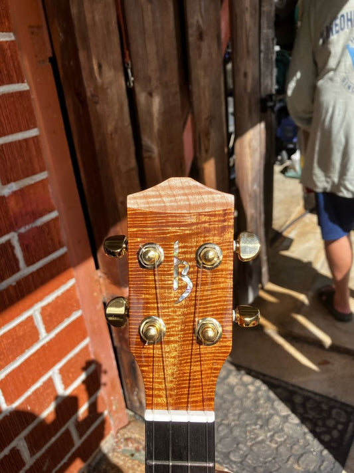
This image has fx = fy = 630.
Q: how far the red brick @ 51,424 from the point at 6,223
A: about 365 mm
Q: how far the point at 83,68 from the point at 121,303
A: about 377 mm
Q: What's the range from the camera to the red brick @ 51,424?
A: about 1070 mm
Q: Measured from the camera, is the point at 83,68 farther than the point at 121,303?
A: yep
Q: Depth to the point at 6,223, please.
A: about 943 mm
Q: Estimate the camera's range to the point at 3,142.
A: about 923 mm
